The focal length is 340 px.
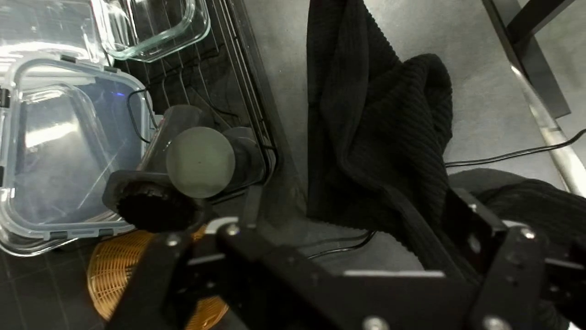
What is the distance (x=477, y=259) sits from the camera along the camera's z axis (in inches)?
5.22

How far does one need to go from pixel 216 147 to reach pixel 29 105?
0.24m

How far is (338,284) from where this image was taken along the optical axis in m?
0.08

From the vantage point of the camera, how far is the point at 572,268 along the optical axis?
0.360ft

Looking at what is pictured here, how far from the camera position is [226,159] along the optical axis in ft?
0.90

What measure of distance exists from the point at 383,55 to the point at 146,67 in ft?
1.01

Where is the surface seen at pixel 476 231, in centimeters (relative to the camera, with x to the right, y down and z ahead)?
(7.3, 2.6, 13.4)

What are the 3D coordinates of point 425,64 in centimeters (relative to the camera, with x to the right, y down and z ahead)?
(13.1, -10.0, 33.3)

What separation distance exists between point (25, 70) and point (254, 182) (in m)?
0.27

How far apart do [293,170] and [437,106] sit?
192 mm

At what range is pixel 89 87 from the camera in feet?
1.34

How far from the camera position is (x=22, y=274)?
0.43m

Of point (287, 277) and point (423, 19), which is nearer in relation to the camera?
point (287, 277)

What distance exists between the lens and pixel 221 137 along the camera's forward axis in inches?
10.79

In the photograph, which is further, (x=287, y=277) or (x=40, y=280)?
(x=40, y=280)

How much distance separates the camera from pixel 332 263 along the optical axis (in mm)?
438

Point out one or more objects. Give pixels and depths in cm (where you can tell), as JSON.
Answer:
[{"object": "tilted dark cup", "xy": [156, 206], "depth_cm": 30.8}, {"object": "black cloth", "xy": [384, 132], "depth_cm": 35.0}, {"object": "wicker basket", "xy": [109, 275], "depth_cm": 48.6}, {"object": "desk", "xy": [480, 101], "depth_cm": 38.1}, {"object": "glass dish", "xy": [163, 51]}, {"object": "pale round-ended cup", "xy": [200, 162], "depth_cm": 27.6}]

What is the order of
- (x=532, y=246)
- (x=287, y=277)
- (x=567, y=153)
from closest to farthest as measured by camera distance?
(x=287, y=277)
(x=532, y=246)
(x=567, y=153)
